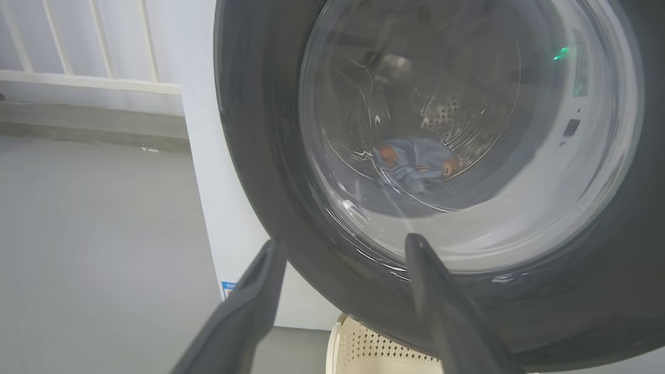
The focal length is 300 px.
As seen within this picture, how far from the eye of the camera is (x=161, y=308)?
0.63m

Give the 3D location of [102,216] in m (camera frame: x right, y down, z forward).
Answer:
(-0.664, 0.086, 0.887)

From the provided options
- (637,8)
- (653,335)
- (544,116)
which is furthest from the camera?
(544,116)

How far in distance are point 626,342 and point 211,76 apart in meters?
0.49

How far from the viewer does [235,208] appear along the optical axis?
0.45 metres

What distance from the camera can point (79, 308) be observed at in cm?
61.9

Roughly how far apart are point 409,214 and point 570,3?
1.027 feet

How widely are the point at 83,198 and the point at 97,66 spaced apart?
1.912ft

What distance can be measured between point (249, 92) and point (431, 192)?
0.30m

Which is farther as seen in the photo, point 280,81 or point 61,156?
point 61,156

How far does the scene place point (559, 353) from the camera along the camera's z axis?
0.803 ft

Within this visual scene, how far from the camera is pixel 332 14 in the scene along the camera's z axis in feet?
1.08

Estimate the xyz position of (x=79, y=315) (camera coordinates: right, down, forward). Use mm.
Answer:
(-518, 262, 604)

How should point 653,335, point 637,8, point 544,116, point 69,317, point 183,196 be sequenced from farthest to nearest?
1. point 183,196
2. point 69,317
3. point 544,116
4. point 637,8
5. point 653,335

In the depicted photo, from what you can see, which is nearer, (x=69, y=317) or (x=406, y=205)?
(x=406, y=205)

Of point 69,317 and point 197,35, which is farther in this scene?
point 69,317

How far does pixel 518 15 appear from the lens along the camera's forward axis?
1.062 feet

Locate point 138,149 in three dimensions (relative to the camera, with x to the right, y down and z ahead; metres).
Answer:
(-0.775, -0.147, 1.247)

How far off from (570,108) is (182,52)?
482 mm

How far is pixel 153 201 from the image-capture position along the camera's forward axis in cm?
96.8

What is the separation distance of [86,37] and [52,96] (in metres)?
0.36

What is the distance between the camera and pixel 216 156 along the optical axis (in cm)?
41.5

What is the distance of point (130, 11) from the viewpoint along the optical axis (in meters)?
1.10
